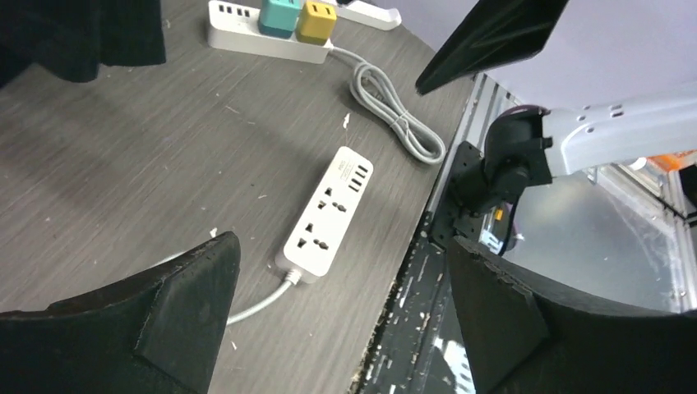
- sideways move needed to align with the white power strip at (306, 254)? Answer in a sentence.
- The lateral shift required before the jaws line up with the white power strip at (306, 254) is 38 mm left.
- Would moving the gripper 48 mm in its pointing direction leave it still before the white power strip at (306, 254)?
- Yes
